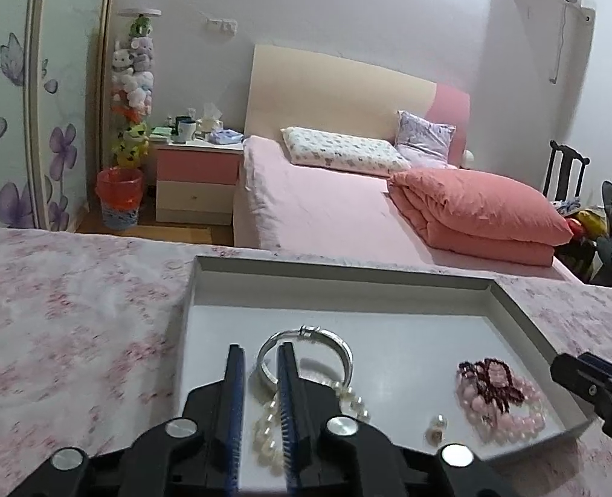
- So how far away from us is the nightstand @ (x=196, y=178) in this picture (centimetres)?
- About 190.8 centimetres
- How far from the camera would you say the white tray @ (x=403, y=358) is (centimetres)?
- About 30.0 centimetres
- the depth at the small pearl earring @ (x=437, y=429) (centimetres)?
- About 22.7 centimetres
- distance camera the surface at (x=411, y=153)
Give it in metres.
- About 2.149 metres
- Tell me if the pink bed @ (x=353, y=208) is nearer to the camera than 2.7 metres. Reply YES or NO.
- YES
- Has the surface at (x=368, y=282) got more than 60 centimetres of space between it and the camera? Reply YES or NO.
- NO
